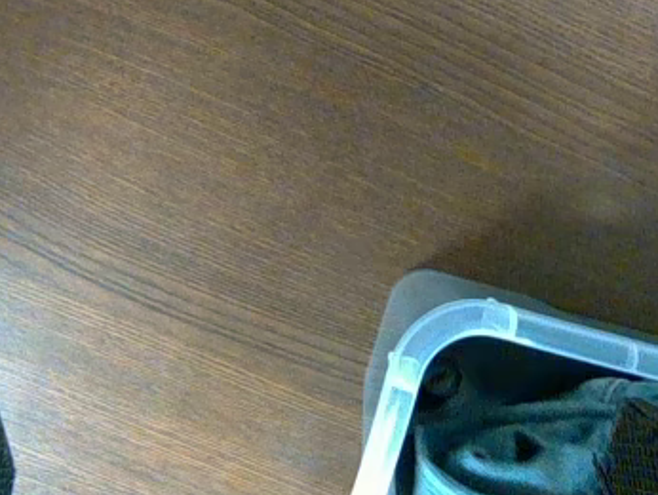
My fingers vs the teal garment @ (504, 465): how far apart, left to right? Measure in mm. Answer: 69 mm to the right.
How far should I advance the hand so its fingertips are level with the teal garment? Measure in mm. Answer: Approx. 88 mm.
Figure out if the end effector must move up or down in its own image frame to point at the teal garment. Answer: Down.
